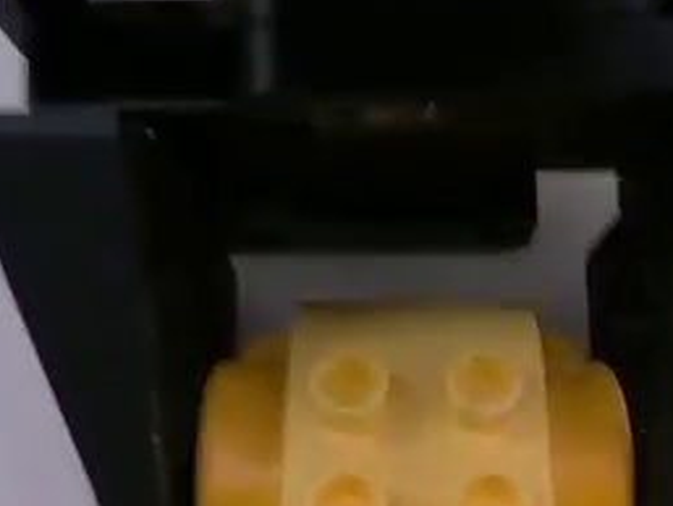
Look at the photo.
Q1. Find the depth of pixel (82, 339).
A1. about 11.8 cm

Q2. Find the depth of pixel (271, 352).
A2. about 13.4 cm

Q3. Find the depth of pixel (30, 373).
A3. about 17.8 cm

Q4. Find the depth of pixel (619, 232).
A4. about 14.5 cm

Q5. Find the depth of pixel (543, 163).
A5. about 15.1 cm

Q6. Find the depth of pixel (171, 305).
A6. about 12.1 cm

